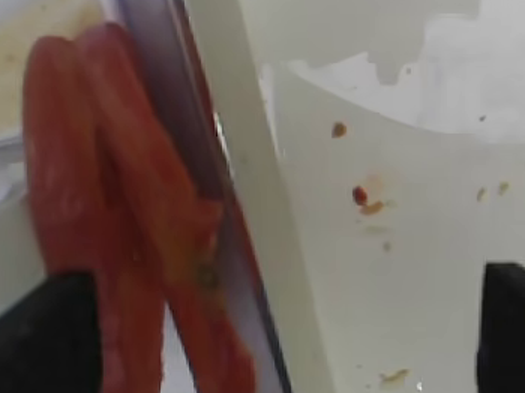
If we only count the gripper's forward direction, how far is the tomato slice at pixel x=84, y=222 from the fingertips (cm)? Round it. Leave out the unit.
3
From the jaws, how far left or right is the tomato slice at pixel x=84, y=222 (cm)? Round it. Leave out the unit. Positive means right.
-4
